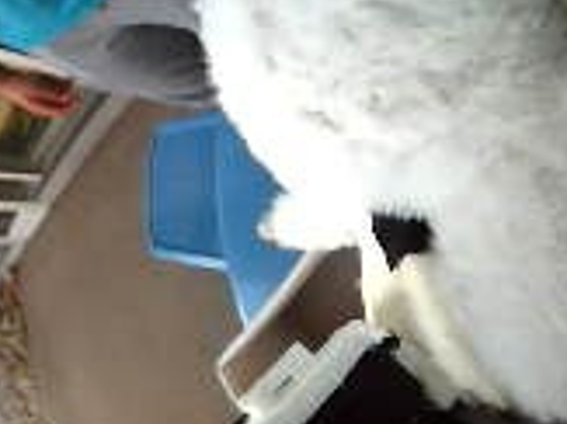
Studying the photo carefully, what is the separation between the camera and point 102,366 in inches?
63.60

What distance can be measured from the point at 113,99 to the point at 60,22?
1.626 m

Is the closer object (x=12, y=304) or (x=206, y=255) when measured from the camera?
(x=206, y=255)

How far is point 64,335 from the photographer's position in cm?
186.6

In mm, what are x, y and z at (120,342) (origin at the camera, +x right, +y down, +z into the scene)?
(-1145, 965, 1538)

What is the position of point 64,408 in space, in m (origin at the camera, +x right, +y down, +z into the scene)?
(-2.476, 2.428, 1.911)

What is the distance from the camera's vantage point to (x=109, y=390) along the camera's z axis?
1579mm

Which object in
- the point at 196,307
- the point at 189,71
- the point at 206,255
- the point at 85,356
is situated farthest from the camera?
the point at 85,356

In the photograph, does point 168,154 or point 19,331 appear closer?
point 168,154

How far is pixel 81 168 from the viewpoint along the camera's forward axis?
70.62 inches

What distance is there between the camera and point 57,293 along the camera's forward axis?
6.271 ft

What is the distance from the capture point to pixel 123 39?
0.334 m

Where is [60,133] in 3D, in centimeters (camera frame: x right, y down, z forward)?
(-166.4, -68.9, 156.0)

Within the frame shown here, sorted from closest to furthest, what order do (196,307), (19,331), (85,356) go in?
1. (196,307)
2. (85,356)
3. (19,331)

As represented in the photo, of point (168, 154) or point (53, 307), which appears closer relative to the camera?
point (168, 154)

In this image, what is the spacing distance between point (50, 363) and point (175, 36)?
3664 millimetres

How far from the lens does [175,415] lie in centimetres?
133.4

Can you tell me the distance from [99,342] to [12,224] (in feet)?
5.628

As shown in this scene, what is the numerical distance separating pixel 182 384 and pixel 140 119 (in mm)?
1739

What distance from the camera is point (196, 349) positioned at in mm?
1307

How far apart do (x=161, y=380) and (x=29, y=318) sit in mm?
2682

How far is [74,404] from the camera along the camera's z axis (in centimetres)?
181.3

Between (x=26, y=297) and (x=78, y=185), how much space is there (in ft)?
7.180
